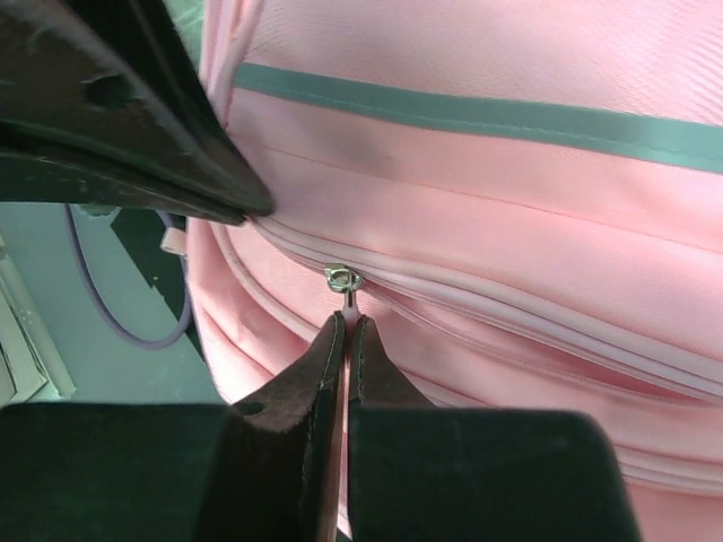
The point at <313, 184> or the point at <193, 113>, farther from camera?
the point at <313, 184>
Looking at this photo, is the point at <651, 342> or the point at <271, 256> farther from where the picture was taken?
the point at <271, 256>
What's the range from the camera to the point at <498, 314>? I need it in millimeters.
about 125 mm
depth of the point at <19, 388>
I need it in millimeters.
about 387 mm
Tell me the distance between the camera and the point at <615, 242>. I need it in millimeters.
about 117 mm
